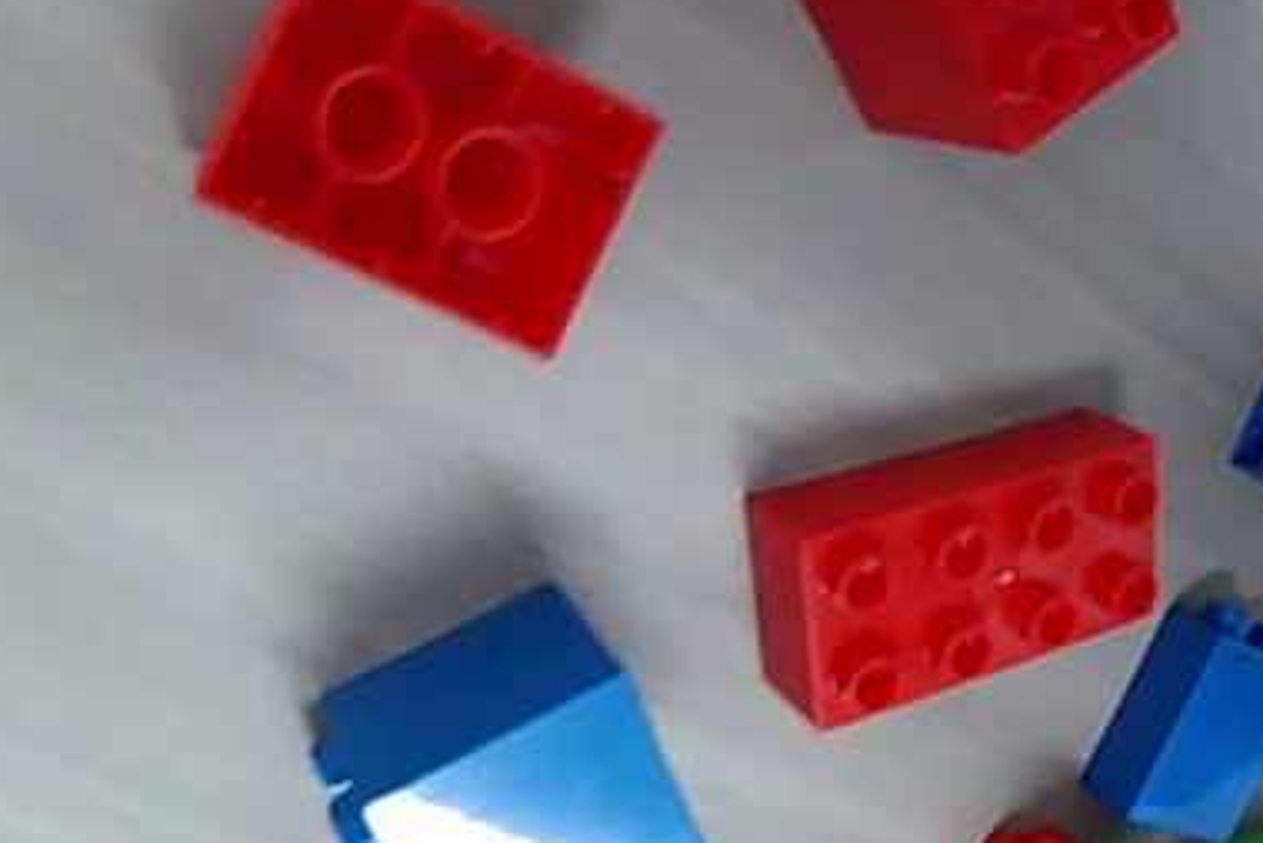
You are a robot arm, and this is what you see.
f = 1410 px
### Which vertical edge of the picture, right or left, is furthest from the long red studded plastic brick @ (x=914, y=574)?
Left

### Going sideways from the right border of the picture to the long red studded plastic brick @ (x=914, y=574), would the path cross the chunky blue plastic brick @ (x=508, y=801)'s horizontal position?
No

